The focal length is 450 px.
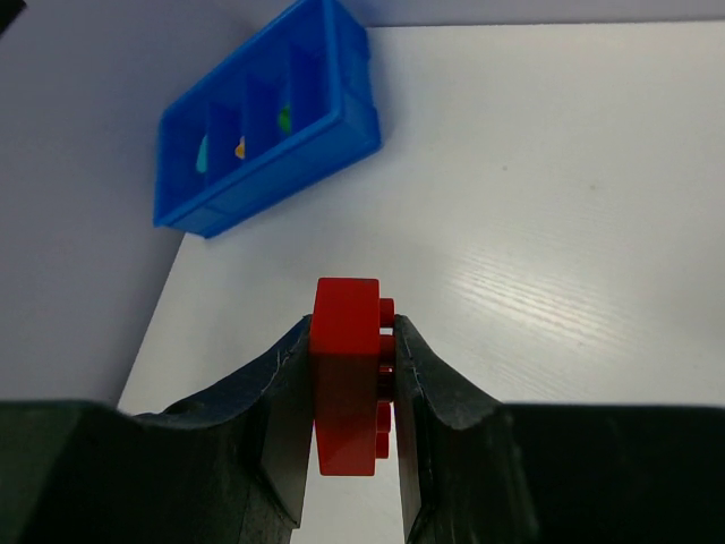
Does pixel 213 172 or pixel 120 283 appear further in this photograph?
pixel 120 283

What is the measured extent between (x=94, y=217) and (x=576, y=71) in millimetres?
666

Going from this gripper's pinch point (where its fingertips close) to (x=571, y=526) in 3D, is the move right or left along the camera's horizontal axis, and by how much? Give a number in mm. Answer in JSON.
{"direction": "right", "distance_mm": 18}

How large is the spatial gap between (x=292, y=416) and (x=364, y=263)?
1.293 ft

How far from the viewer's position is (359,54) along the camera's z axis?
53.1cm

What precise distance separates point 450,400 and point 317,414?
0.07 meters

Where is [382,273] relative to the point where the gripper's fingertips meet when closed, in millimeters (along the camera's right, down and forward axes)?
(17, -14, 322)

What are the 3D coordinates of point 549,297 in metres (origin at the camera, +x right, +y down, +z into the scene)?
(0.147, 0.023, 0.364)

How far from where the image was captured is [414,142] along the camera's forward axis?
0.49 meters

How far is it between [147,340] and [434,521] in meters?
0.77

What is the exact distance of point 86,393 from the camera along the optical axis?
740 mm

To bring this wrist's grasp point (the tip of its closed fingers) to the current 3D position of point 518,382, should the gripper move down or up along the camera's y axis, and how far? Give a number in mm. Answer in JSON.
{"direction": "down", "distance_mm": 74}

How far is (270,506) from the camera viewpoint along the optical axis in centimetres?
7.8

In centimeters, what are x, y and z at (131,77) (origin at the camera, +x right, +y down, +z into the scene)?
(-35.0, -28.0, 64.2)

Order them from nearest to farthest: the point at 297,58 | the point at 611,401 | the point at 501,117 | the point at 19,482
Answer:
the point at 19,482, the point at 611,401, the point at 501,117, the point at 297,58

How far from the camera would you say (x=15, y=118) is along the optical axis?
0.56 meters

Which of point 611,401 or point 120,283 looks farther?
point 120,283

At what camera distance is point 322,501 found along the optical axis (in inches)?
17.83

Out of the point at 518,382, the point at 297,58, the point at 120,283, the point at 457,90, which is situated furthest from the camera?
the point at 120,283

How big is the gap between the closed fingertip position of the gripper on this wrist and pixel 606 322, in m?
0.26

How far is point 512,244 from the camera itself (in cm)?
39.3

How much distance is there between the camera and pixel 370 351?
12.1 centimetres

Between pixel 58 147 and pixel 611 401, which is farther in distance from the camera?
pixel 58 147

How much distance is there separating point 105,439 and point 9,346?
79.2cm

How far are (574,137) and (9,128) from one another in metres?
0.67

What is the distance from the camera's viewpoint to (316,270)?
0.53 m

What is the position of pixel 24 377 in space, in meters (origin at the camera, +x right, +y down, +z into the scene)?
(-0.525, 0.164, 0.665)
